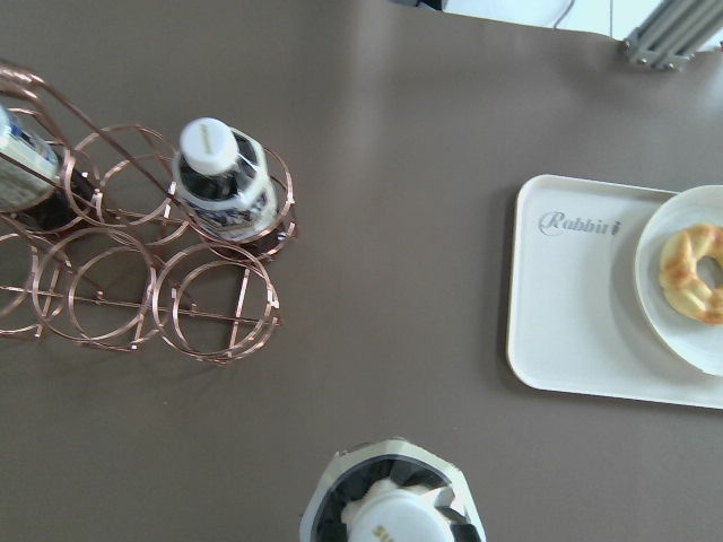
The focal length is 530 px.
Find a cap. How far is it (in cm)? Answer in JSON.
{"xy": [209, 147], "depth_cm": 30.8}
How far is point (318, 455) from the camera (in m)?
0.477
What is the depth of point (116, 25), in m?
0.559
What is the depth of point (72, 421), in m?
0.467
